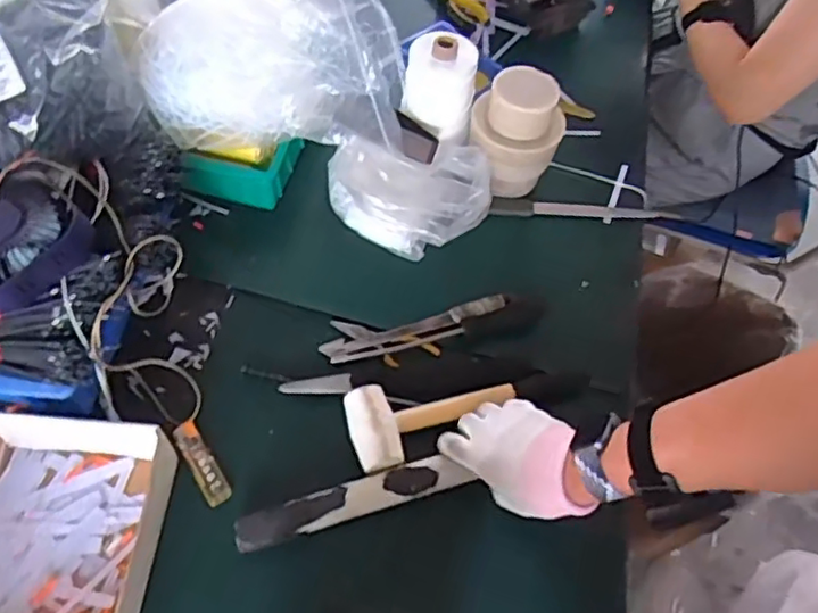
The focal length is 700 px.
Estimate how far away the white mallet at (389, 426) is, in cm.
70.1
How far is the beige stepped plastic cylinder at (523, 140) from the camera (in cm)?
85.8
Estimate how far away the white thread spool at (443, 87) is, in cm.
85.4
